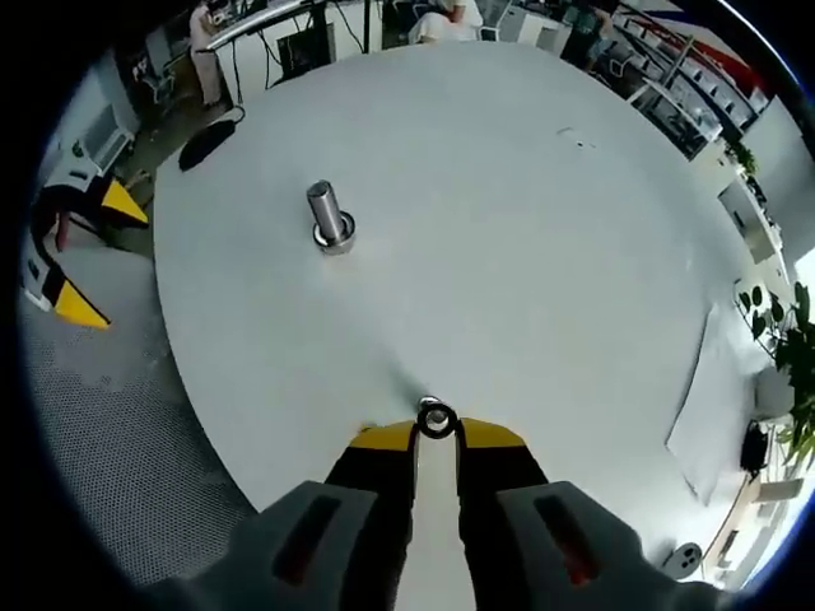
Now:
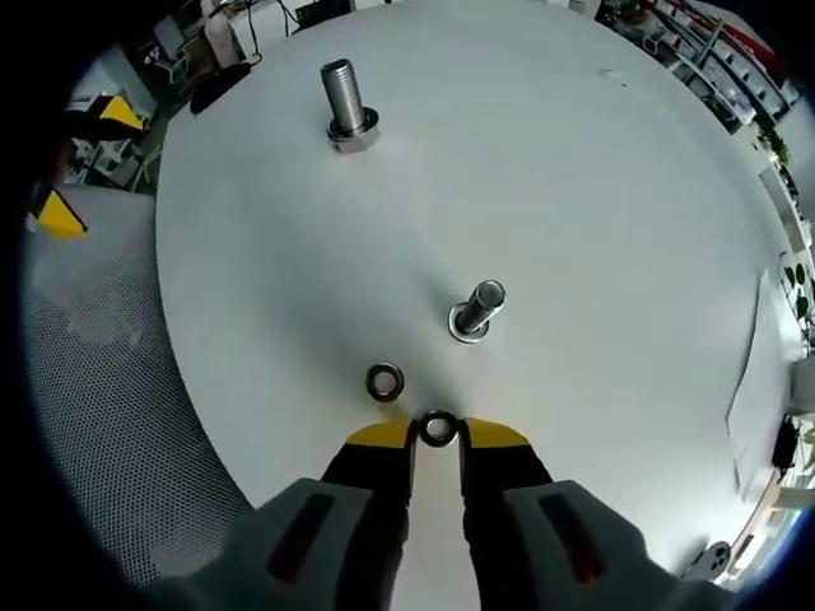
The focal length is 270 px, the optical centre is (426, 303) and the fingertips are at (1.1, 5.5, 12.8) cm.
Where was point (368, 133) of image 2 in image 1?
[348, 241]
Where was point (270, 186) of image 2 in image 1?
[266, 279]
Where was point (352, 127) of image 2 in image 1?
[334, 237]
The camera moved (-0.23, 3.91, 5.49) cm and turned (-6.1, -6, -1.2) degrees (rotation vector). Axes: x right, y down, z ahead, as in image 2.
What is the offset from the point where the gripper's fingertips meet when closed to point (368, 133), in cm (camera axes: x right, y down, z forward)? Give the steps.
In image 1: (348, 241)
Lens distortion: too large to triangulate
Depth: about 15.0 cm
Right of the camera: about -3.8 cm
Down from the camera: about -11.4 cm
From the fingertips = (right, down, depth) - fingertips = (-3.8, -11.4, 15.0) - (1.1, 5.5, 12.8) = (-4.9, -16.9, 2.2) cm
Would the fingertips close on that exact spot? no
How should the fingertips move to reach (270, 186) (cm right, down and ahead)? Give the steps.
In image 1: (266, 279)
Lens distortion: too large to triangulate
Depth: about 15.8 cm
Right of the camera: about -11.3 cm
Down from the camera: about -8.5 cm
From the fingertips = (right, down, depth) - fingertips = (-11.3, -8.5, 15.8) - (1.1, 5.5, 12.8) = (-12.4, -14.0, 3.0) cm
Would the fingertips close on that exact spot? no
